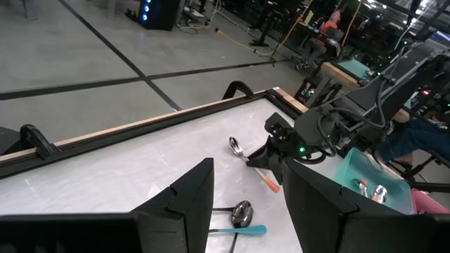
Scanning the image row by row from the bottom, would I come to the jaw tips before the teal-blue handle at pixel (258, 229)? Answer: no
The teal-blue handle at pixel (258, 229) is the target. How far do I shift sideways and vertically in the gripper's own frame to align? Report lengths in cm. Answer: 4.5 centimeters right, 25.7 centimeters down
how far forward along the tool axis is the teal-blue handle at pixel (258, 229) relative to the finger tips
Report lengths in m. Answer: 0.228 meters
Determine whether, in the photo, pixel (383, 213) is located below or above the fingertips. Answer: below
